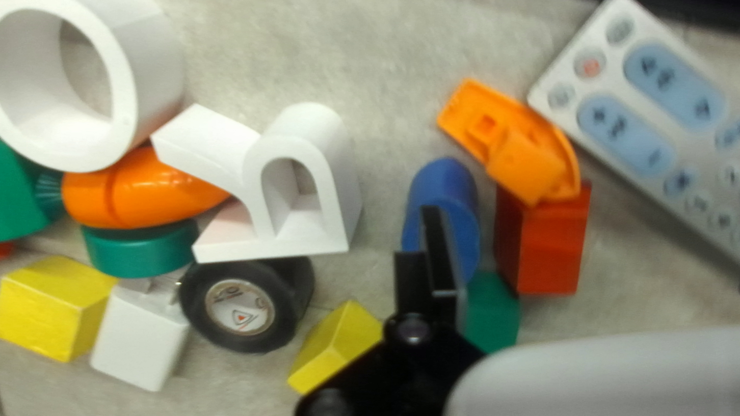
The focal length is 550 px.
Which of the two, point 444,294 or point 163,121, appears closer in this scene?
point 444,294

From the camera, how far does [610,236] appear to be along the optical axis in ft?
0.79

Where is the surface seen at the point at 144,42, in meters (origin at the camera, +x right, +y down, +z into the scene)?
(-0.080, -0.059, 0.204)

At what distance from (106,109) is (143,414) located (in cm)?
19.8

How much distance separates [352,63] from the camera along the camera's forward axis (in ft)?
0.72

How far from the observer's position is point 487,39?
8.17 inches

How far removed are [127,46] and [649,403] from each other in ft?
0.62

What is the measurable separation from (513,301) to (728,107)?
0.361ft

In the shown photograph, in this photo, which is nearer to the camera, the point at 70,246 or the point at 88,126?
the point at 88,126

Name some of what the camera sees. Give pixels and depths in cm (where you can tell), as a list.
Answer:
- red block [541, 241]: 21.3 cm
- remote [713, 121]: 18.9 cm
- blue cylinder [442, 204]
- white ring [70, 70]
- orange carrot [137, 190]: 22.2 cm

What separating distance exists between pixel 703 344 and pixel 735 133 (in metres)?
0.15

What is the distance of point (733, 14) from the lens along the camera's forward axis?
0.624 ft

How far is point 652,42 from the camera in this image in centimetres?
18.4

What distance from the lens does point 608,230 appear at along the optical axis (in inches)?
9.42

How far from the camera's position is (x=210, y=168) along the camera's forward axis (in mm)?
205

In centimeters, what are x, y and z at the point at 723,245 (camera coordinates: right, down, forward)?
(13.9, 1.5, 20.8)

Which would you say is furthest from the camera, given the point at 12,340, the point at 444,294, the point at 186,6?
the point at 12,340

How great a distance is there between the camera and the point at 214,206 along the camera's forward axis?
0.844 feet
